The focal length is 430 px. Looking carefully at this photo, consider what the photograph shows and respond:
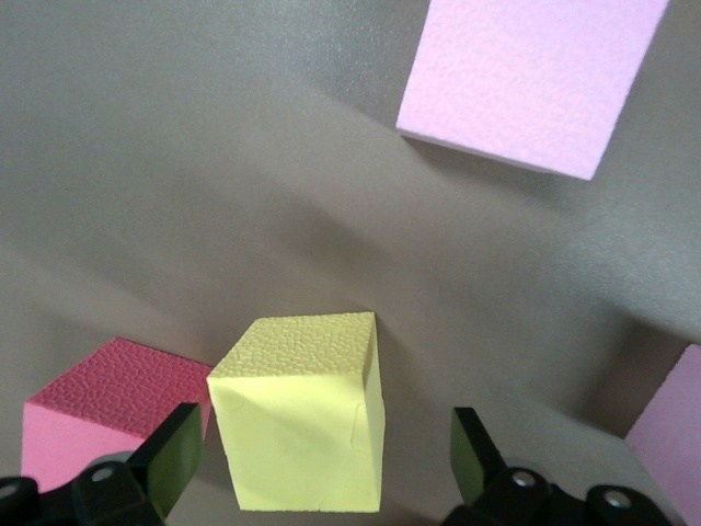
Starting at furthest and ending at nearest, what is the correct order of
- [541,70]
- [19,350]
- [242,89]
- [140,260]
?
[19,350]
[140,260]
[242,89]
[541,70]

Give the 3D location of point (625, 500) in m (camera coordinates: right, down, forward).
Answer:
(0.060, 0.052, 0.093)

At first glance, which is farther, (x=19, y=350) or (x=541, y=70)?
(x=19, y=350)

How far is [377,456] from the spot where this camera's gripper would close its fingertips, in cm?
2.8

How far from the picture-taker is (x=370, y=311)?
0.209 meters

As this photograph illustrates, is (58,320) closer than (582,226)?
No

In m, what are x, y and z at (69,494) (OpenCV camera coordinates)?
(-0.069, 0.055, 0.102)

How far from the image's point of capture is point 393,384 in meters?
0.219

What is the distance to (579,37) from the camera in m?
0.113

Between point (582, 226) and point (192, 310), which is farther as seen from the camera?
point (192, 310)

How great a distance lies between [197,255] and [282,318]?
52mm

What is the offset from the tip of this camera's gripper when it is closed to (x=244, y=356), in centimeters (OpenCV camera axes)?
(-3.5, -2.5, 1.2)

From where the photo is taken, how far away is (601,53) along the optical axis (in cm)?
11.4

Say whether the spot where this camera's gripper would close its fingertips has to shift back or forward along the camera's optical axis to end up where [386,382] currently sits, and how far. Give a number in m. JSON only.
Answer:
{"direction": "forward", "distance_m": 0.055}

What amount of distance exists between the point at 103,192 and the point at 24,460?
12.3 centimetres

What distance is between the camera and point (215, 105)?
0.616ft

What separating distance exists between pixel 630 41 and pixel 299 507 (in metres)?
0.195

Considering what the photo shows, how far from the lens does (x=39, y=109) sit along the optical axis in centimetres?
19.6

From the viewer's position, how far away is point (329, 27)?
0.174m

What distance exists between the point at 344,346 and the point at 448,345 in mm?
62

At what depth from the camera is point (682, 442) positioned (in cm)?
18.4

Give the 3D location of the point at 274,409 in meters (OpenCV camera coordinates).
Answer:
(-0.030, 0.053, 0.160)

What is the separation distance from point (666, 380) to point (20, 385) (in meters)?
0.348

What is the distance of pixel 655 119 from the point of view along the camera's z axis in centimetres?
17.2

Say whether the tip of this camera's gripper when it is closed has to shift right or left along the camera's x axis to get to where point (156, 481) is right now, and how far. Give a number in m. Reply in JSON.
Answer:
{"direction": "left", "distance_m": 0.045}

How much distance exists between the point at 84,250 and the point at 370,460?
174 millimetres

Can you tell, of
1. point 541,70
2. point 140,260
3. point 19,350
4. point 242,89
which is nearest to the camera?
point 541,70
